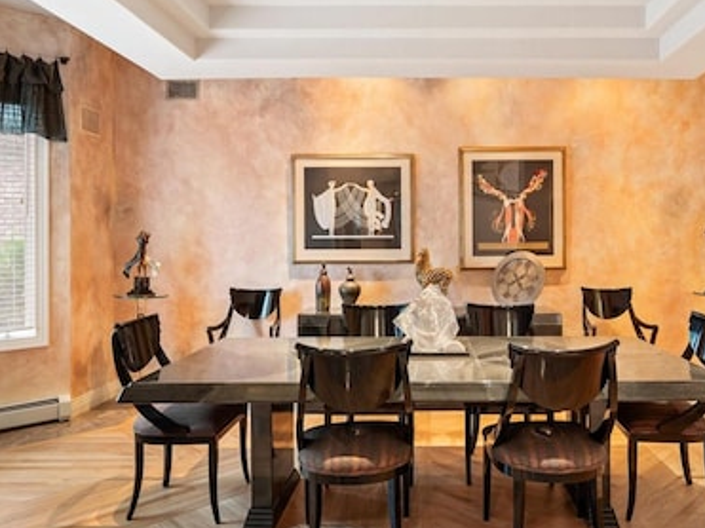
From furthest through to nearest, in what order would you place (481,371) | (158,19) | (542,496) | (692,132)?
(692,132) → (158,19) → (542,496) → (481,371)

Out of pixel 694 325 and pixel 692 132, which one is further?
pixel 692 132

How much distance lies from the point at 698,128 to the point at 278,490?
172 inches

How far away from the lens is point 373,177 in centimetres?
506

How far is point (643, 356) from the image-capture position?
9.23 ft

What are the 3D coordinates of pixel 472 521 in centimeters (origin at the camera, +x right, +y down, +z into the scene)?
(58, 122, 280)

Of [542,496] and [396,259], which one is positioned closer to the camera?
[542,496]

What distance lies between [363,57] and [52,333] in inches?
123

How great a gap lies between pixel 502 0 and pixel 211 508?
340cm

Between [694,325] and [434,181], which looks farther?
[434,181]

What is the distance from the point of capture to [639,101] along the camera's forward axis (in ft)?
15.6

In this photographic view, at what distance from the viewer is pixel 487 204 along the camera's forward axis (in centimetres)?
495

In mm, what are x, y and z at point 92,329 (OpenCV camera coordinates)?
(-2065, 514, 5061)

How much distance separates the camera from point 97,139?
5.04 metres

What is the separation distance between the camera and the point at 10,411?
14.9ft

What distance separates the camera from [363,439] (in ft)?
8.20

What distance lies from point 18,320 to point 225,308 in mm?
1500

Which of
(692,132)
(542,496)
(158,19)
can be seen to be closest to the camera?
(542,496)

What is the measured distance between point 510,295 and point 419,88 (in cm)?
218

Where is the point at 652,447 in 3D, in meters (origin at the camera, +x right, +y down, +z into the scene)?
(1.96, 1.19, 3.65)

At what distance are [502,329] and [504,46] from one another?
196cm

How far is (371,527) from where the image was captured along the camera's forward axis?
2820 mm

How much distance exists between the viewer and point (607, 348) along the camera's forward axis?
216 centimetres
